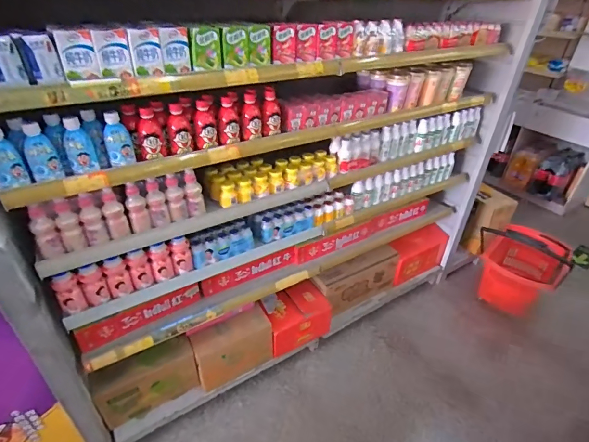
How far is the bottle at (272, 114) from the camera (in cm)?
102.6
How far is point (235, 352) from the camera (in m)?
1.350
